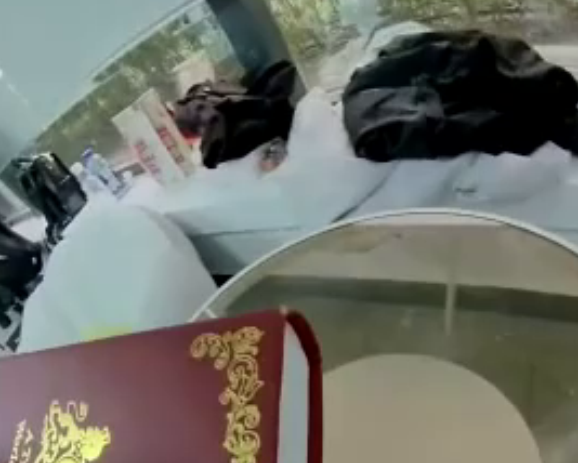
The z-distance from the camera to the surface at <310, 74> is 954 millimeters.
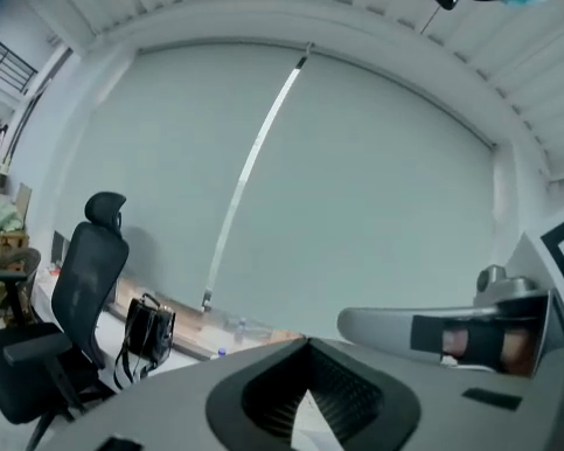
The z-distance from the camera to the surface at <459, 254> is 764 millimeters.
